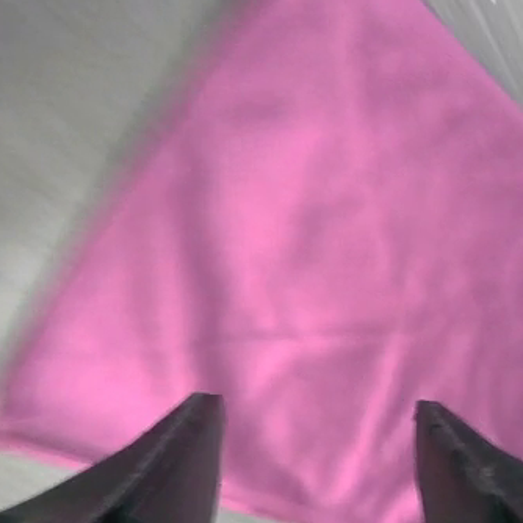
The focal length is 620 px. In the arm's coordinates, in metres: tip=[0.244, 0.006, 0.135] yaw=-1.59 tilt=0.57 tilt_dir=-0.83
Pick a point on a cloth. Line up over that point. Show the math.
Cloth: pixel (345, 238)
Where the gripper would land: (189, 241)
Offset right in the image ≈ 0.070 m
Offset up in the image ≈ -0.010 m
Image right, in the arm's axes = (cos(yaw), sin(yaw)) = (cos(-1.59), sin(-1.59)) = (-0.019, -1.000)
Image up, in the arm's axes = (-sin(yaw), cos(yaw)) = (1.000, -0.019)
Move = offset right · image right + offset up · image up = 0.070 · (-0.019, -1.000) + (-0.010) · (1.000, -0.019) = (-0.011, -0.070) m
New position = tip + move = (0.244, 0.006) + (-0.011, -0.070) = (0.233, -0.064) m
Length of the move = √((-0.011)² + (-0.070)²) = 0.071 m
Already lined up (within 0.02 m)? 0.071 ≥ 0.02, so no
